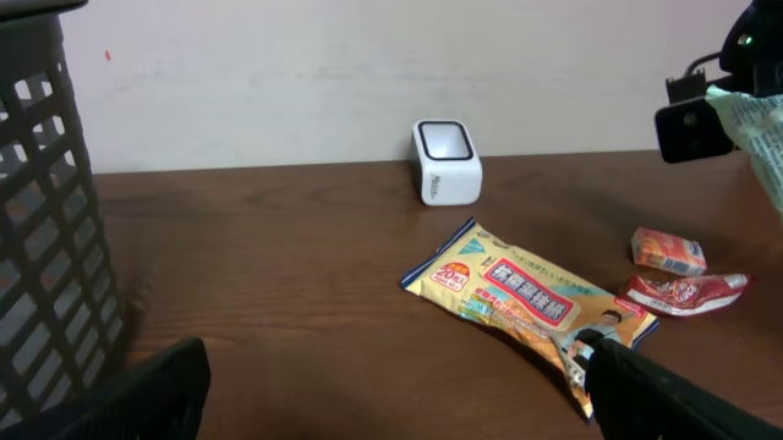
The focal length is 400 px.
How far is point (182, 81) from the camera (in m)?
0.543
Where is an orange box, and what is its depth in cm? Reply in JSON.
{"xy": [667, 252], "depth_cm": 48.0}
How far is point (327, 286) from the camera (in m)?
0.424
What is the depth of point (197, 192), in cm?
55.9
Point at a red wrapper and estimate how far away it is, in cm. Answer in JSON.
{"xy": [686, 297], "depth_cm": 41.2}
